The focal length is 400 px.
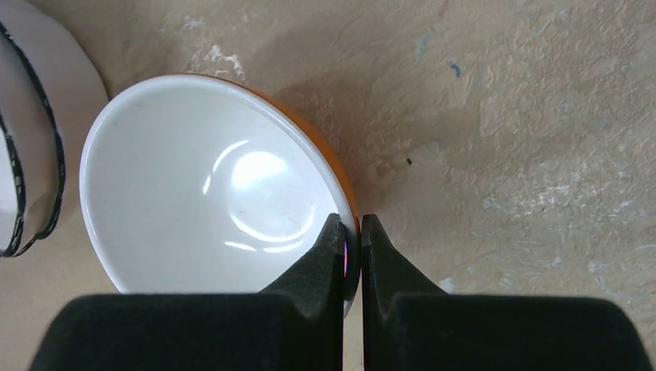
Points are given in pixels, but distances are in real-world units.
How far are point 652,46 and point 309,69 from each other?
0.136 metres

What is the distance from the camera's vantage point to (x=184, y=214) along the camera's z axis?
19.0cm

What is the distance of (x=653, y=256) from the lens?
0.159 m

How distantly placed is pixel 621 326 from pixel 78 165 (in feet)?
0.713

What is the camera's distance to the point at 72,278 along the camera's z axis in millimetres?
283

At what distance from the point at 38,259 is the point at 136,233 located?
16.0 cm

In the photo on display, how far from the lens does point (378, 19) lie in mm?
164

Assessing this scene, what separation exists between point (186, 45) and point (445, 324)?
199 millimetres

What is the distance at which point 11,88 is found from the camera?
0.534 feet

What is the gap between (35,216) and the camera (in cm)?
18.6

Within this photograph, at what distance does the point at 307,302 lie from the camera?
72 millimetres

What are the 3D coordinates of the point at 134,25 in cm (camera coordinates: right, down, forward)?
(-9.6, -8.0, 20.3)

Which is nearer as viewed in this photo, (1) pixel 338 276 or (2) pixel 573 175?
(1) pixel 338 276

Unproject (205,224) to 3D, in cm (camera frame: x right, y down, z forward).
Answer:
(-5.8, 1.9, 19.5)

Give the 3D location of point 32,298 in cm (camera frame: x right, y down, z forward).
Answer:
(-21.4, 8.2, 30.4)

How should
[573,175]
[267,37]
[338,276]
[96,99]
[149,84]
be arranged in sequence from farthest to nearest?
[96,99], [267,37], [573,175], [149,84], [338,276]

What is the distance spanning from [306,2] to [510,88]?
0.094m

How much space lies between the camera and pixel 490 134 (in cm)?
16.5

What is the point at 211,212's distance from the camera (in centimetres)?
19.6

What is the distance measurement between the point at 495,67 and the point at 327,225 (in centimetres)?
9.5

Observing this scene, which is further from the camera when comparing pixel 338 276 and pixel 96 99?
pixel 96 99

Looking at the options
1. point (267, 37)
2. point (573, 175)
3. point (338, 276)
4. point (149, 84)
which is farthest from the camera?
point (267, 37)

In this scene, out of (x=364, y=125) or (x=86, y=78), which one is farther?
(x=86, y=78)
